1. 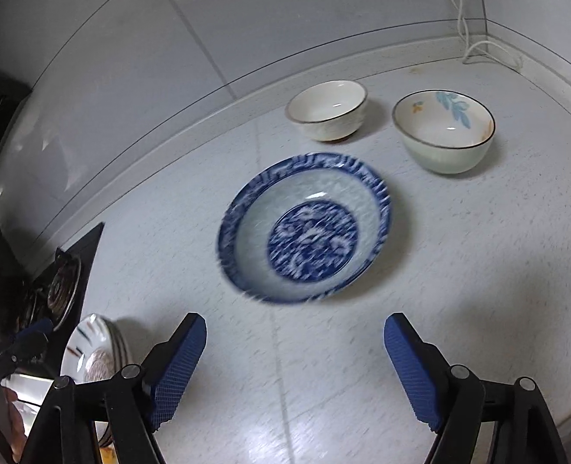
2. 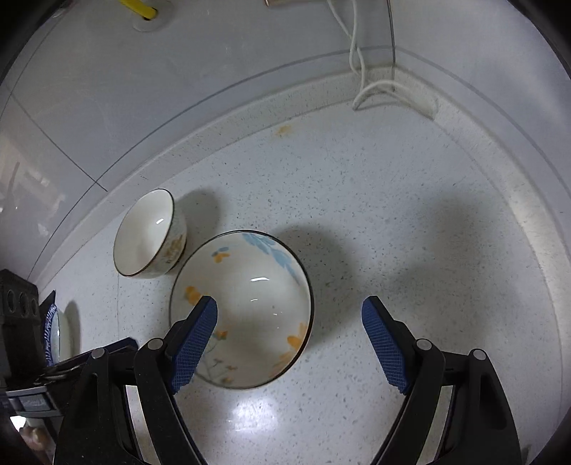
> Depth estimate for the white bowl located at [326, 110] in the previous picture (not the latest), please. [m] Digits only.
0.385
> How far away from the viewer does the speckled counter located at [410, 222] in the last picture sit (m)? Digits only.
0.219
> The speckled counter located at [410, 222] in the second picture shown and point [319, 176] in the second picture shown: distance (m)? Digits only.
0.130
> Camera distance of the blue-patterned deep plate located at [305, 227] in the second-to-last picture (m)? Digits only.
0.278
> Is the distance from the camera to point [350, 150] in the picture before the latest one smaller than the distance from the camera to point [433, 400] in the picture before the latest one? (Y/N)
N.
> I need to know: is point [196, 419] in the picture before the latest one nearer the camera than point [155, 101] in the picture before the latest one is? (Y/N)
Y.
